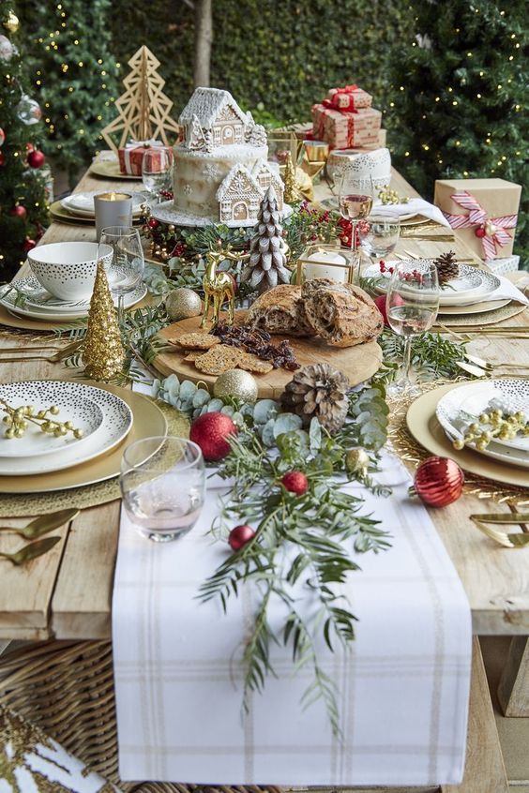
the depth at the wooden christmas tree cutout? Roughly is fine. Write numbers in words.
Eleven feet.
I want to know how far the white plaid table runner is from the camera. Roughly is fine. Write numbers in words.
Four feet.
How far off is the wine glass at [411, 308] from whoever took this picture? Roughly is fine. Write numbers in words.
Six feet.
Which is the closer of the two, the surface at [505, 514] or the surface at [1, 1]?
The surface at [505, 514].
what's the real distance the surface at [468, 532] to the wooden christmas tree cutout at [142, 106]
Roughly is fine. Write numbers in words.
Seven feet.
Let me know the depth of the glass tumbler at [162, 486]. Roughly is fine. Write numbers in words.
Five feet.
